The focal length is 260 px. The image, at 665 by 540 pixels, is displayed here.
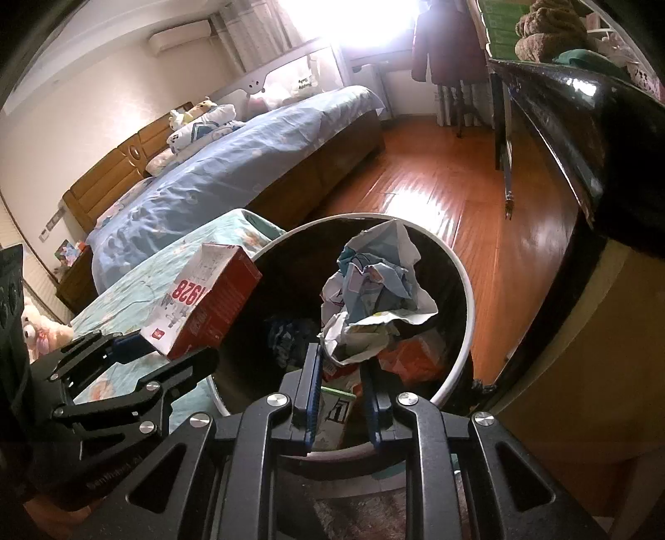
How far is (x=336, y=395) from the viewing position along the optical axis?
6.29 inches

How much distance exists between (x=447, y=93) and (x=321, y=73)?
3.338 feet

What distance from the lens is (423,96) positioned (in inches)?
69.47

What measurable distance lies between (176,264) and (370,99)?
5.091 feet

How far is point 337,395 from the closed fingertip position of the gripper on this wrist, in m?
0.048

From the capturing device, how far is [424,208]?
1.075 m

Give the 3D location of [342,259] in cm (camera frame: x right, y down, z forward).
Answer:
(0.2, -1.3, 13.5)

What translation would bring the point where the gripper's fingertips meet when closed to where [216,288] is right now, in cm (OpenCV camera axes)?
(-7.4, -3.5, 1.2)

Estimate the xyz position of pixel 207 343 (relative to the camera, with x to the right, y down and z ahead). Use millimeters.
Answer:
(-80, 36, 139)

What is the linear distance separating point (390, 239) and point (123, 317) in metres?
0.455

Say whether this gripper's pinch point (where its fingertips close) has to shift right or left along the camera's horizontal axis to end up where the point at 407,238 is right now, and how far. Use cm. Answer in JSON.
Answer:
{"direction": "right", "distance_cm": 3.3}

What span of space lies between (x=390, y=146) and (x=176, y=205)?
5.146 feet

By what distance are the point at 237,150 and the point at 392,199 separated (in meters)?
0.750

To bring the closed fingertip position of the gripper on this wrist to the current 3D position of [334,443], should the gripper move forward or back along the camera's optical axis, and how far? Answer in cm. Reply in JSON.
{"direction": "forward", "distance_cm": 2.3}

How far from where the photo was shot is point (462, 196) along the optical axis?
1.057m

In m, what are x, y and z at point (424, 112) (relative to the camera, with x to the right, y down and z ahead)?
(0.816, -1.614, 1.900)

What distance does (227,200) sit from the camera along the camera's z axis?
0.760 metres

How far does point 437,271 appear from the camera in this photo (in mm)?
186

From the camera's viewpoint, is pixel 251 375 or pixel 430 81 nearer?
pixel 251 375

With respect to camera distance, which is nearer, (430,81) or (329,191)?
(329,191)

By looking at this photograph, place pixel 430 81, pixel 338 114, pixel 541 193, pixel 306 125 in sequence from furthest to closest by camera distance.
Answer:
pixel 430 81 > pixel 338 114 > pixel 306 125 > pixel 541 193

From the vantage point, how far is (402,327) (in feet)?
0.327

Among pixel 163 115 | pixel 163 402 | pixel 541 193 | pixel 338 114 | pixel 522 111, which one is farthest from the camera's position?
pixel 163 115

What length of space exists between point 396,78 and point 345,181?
4.632 feet

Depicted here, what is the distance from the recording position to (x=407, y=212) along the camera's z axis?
3.566ft

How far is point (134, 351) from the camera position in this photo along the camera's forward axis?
0.422 feet

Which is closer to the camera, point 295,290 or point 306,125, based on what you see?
point 295,290
